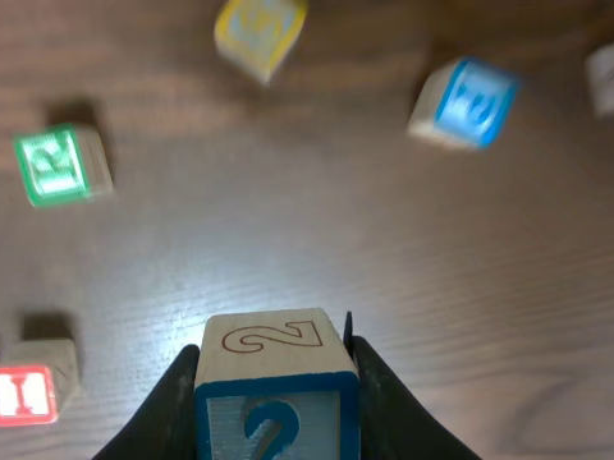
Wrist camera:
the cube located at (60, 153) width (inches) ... 1.5
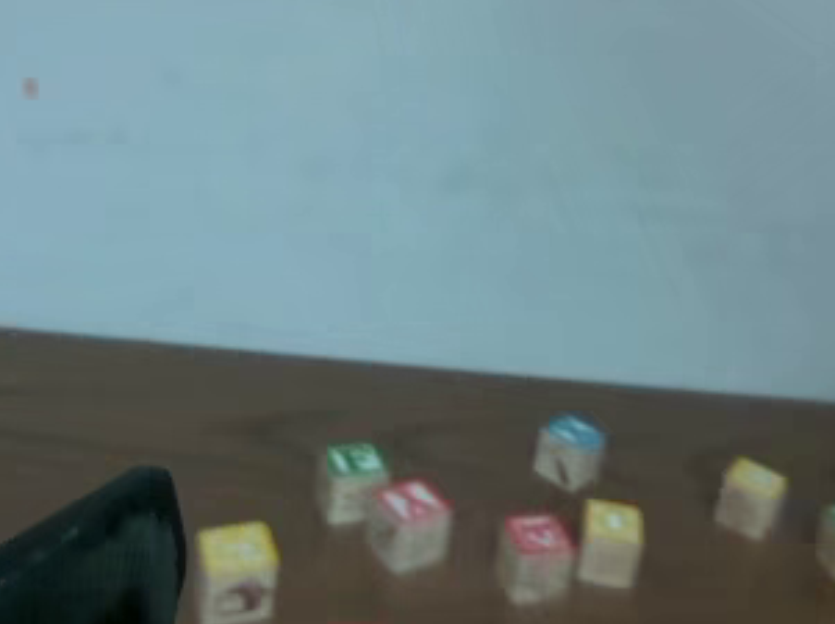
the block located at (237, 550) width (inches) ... 1.2
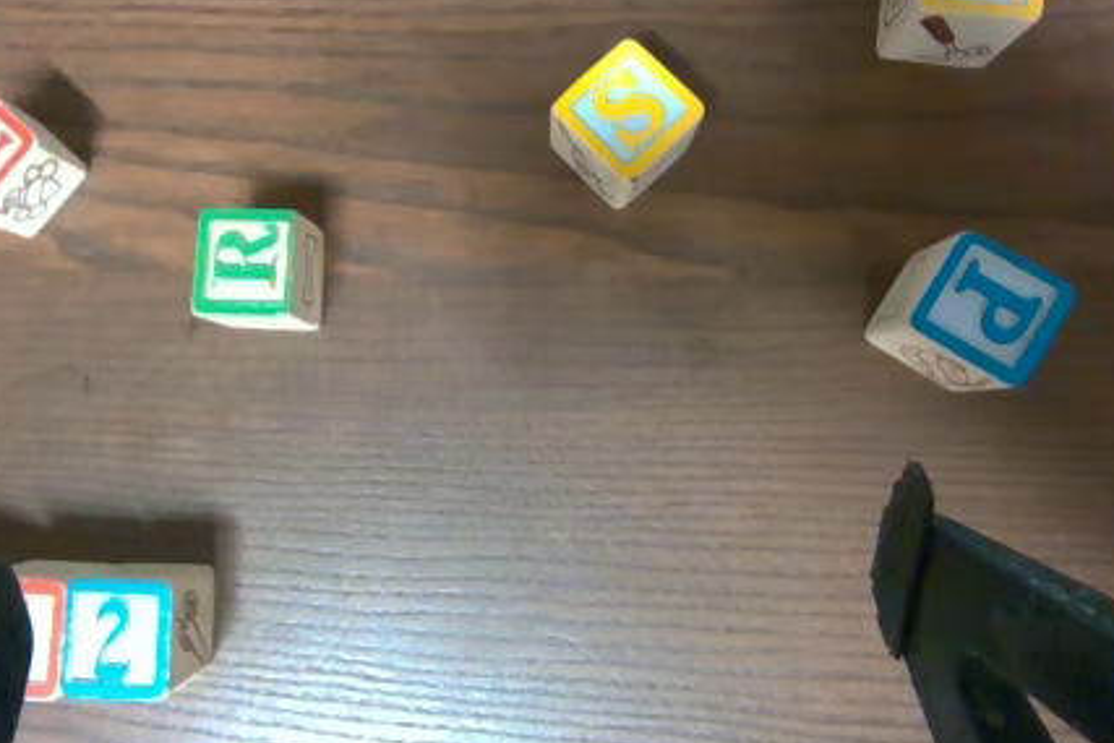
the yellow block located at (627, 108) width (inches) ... 1.2
